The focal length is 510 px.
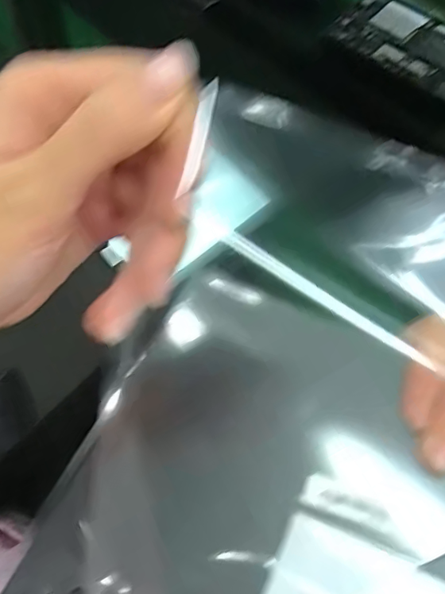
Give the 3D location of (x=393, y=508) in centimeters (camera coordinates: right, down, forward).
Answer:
(5.6, 7.0, 17.1)

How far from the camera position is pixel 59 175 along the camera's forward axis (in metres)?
0.134

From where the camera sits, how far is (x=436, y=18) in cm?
93.4

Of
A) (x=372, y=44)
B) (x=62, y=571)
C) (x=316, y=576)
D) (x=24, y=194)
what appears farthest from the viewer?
(x=372, y=44)

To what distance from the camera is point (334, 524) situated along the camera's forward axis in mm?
173

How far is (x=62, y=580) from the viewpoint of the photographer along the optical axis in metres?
0.185

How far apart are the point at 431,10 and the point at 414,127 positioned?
302mm

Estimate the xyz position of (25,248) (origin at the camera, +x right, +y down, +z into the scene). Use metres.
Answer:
(-0.055, -0.014, 0.141)

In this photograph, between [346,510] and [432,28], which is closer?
[346,510]

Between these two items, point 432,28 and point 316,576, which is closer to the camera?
point 316,576

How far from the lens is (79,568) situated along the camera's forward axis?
0.186m

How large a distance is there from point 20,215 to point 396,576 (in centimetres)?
15.5

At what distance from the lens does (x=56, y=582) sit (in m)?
0.185

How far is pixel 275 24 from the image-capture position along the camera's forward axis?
880mm

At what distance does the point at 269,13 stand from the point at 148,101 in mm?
887

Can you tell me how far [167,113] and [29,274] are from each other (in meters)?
0.061

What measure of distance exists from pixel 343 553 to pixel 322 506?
1.5 cm

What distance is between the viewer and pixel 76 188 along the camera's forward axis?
0.452 ft

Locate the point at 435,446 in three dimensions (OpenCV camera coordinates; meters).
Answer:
(0.070, 0.049, 0.171)

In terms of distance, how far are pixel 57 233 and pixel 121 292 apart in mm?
25

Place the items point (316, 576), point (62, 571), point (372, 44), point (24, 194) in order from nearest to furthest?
point (24, 194) → point (316, 576) → point (62, 571) → point (372, 44)

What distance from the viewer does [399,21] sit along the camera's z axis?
0.910m
